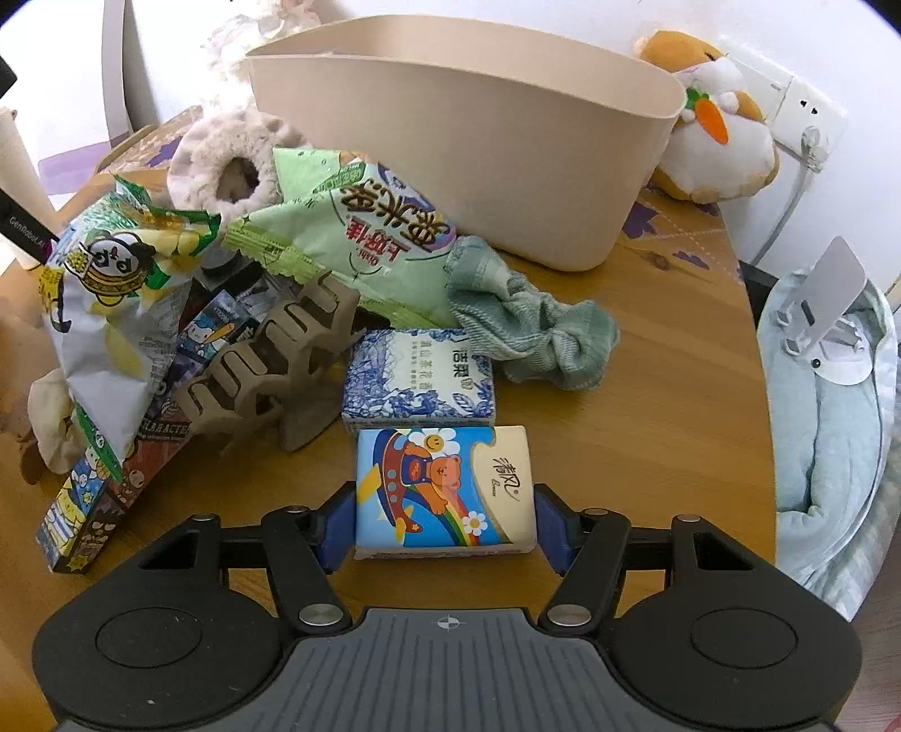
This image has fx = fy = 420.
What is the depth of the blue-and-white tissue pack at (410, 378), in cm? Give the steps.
True span ≈ 6.2 cm
Opposite edges: (345, 382), (492, 375)
Apparent span = √((492 − 345)² + (382 − 375)²) = 147 px
Depth = focal length × true span ÷ apparent span = 420 × 6.2 ÷ 147 = 17.7 cm
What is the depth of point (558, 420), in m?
0.196
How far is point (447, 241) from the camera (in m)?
0.184
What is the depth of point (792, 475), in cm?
24.9
